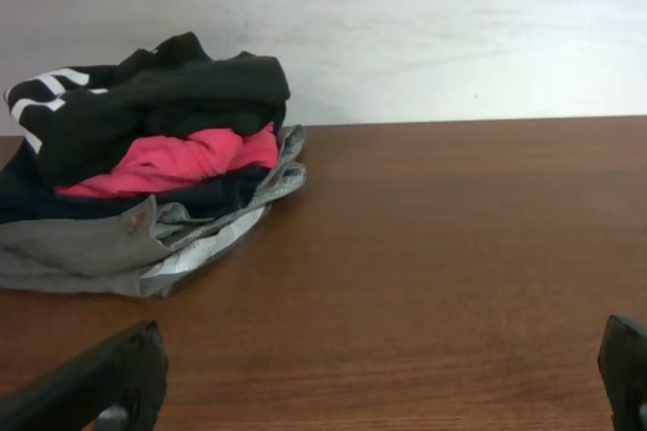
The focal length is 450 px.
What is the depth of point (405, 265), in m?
0.370
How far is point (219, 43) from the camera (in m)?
0.567
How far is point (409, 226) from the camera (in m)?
0.416
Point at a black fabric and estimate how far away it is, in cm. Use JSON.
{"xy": [173, 93], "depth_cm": 37.1}
